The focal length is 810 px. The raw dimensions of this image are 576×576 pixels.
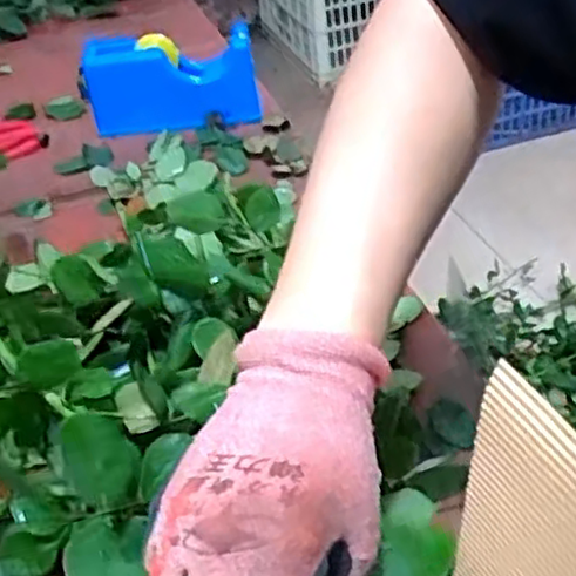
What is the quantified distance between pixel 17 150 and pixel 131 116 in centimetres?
15.0

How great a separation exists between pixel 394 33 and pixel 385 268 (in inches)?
4.63

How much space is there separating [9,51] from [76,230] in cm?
71.0

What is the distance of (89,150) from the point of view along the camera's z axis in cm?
97.9

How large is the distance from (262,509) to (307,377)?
2.31 inches

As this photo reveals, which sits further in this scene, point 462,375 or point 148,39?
point 148,39

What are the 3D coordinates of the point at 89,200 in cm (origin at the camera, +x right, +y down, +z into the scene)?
(-22.1, -9.8, 91.3)

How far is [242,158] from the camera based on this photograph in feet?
3.075

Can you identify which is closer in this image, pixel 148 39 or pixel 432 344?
pixel 432 344

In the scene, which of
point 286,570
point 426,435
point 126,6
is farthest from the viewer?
point 126,6

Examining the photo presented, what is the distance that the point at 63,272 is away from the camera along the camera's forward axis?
2.146 ft

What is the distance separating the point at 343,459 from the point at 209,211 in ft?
1.005

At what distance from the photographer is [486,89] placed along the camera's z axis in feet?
1.274

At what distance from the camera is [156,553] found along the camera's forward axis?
307mm

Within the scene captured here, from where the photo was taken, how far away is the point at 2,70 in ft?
4.453

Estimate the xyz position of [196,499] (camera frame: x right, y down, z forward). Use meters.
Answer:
(-0.033, 0.076, 0.294)

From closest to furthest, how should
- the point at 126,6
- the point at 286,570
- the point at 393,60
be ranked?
the point at 286,570, the point at 393,60, the point at 126,6

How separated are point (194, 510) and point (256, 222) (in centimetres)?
29.9

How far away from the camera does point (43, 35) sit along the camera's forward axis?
1.466 metres

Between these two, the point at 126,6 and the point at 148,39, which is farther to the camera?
the point at 126,6

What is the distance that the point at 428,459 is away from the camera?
1.837 ft

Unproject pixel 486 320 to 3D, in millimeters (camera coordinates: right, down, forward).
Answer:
(504, 84, 2047)

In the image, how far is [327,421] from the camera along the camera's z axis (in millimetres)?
311
